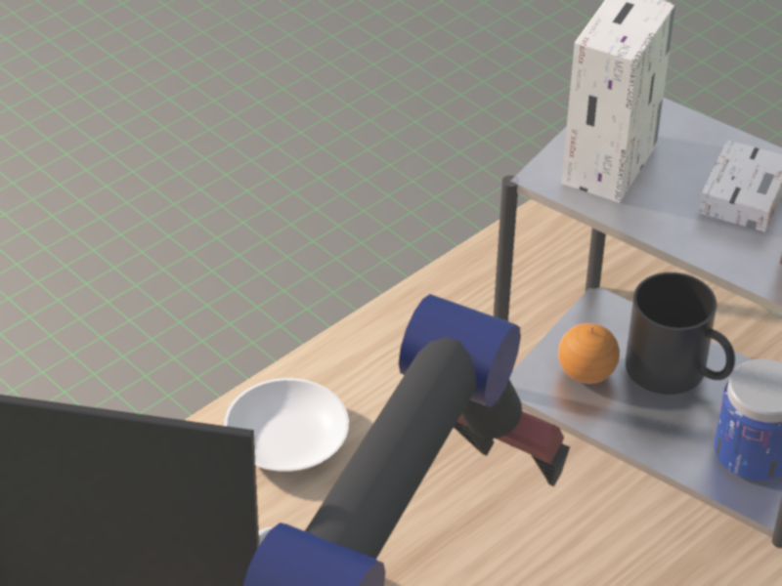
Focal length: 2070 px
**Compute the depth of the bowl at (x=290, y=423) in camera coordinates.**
It's about 7.1 feet away.

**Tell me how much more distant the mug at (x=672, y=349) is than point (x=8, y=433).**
1.8 feet, approximately.

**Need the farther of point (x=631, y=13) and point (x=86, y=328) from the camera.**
I'd go with point (x=86, y=328).

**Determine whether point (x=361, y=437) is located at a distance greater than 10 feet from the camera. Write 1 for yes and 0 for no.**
0

